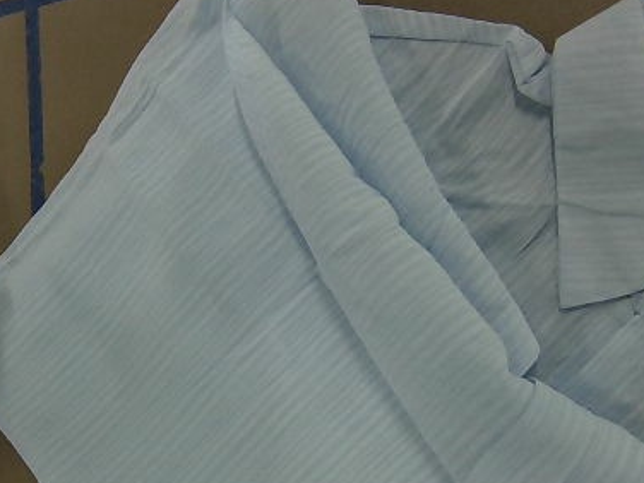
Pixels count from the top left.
Q1. Is the surface at column 624, row 286 more in the foreground than the surface at column 26, row 417?
A) No B) Yes
A1. B

Q2. Is the surface at column 69, row 461 more in the foreground than the surface at column 598, row 115?
A) Yes B) No
A2. B

Q3. Could you estimate how far the surface at column 334, row 429 is from the camera?
A) 77.2 centimeters B) 38.7 centimeters
A3. B

